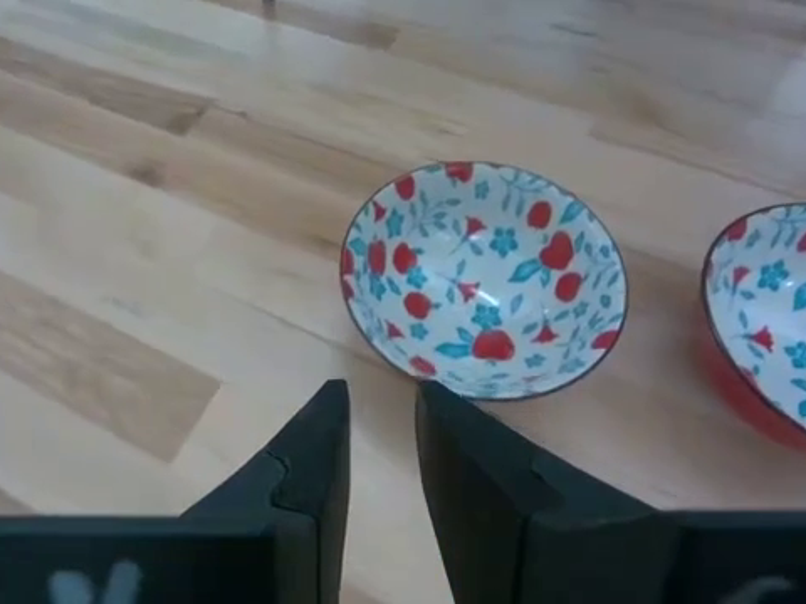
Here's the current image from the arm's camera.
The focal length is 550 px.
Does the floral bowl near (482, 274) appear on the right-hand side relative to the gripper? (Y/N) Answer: Y
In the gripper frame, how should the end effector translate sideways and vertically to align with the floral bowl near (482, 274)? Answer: right: 6.7 centimetres and down: 2.8 centimetres
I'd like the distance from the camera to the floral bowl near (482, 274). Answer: around 27.9 centimetres
